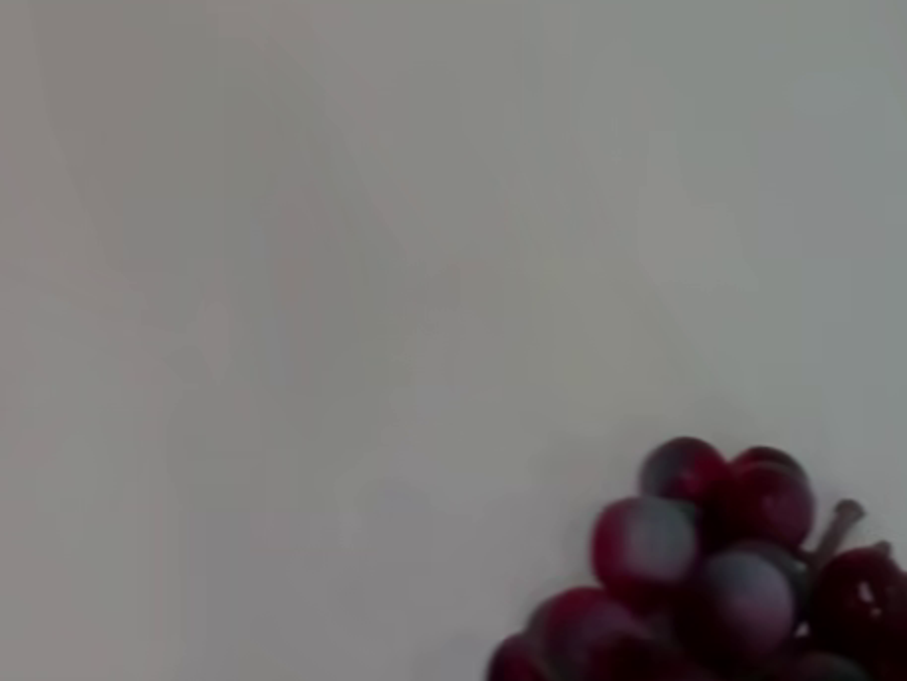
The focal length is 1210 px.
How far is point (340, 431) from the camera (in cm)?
29.4
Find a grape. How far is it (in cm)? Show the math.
Location: (644, 537)
Opposite edges: (645, 499), (645, 608)
Apparent size = 608 − 499 = 109 px
True size ≈ 2.1 cm
Distance = focal length × true size / apparent size = 1210 × 2.1 / 109 = 23.3 cm
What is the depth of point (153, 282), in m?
0.32
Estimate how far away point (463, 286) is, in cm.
31.1
